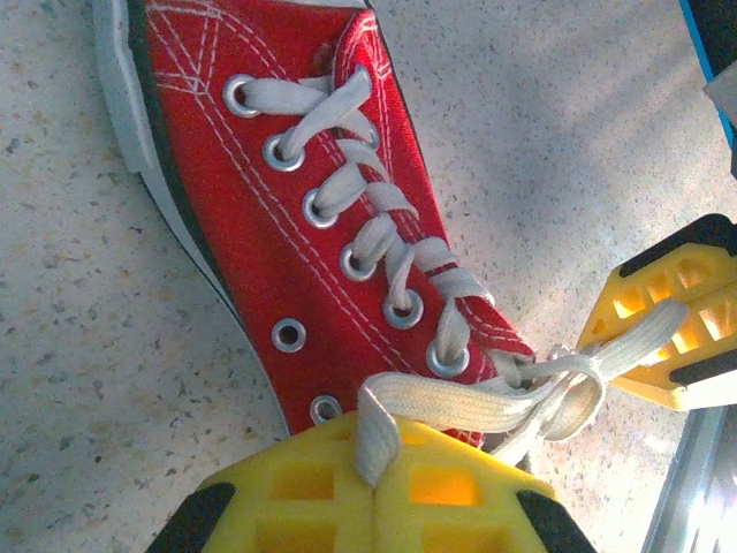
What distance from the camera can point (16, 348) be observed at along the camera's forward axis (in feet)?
0.34

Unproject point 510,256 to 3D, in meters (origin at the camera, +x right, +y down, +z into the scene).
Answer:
(0.072, -0.010, 0.226)

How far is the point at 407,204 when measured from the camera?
11.6 centimetres

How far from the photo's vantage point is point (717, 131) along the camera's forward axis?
490 mm

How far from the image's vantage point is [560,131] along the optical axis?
0.909 ft

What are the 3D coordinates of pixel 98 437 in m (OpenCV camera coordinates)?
(-0.068, 0.040, 0.111)

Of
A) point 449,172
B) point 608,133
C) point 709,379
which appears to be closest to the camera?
point 709,379

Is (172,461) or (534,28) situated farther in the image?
(534,28)

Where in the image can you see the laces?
(461, 403)

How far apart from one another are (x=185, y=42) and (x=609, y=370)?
13.4cm

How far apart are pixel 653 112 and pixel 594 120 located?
117 mm

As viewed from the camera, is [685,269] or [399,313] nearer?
[399,313]

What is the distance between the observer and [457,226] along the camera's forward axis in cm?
20.5

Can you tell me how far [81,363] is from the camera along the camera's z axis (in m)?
0.11

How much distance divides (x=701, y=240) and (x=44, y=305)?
0.20 meters

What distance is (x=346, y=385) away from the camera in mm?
105

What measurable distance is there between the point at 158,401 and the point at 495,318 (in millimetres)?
91

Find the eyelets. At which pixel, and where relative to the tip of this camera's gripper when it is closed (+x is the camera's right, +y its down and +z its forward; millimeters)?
[403,309], offset (7, -26, 15)

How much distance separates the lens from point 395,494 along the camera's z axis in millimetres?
62
